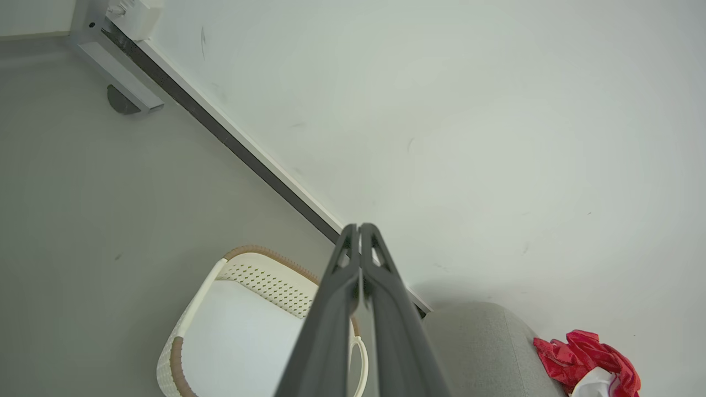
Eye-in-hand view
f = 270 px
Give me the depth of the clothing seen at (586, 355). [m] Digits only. 0.556
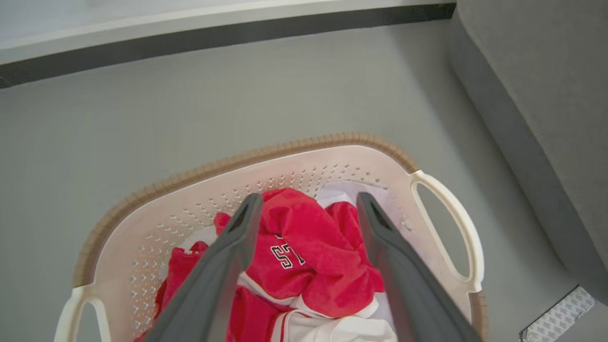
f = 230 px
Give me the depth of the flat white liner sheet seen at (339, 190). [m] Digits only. 0.298
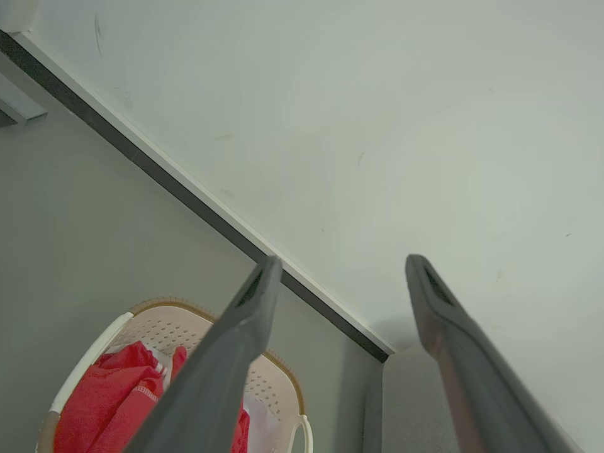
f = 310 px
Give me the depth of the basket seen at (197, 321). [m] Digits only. 0.440
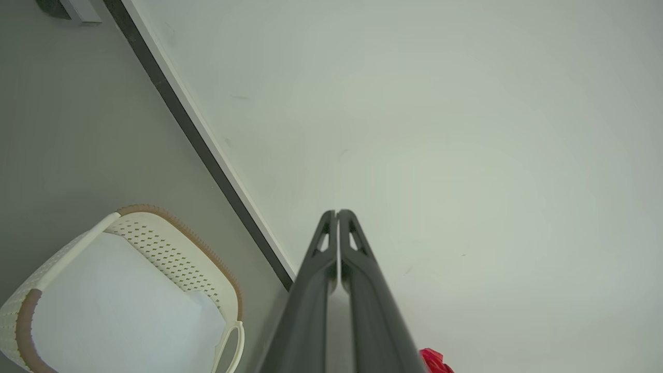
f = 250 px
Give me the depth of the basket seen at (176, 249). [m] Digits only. 0.426
